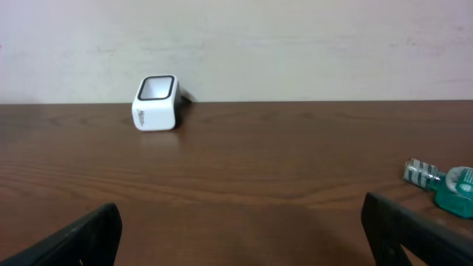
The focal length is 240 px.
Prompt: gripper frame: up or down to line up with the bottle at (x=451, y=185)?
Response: Move down.

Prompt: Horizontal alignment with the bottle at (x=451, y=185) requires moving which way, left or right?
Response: Looks like right.

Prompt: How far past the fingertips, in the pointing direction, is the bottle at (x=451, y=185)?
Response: Roughly 0.163 m.

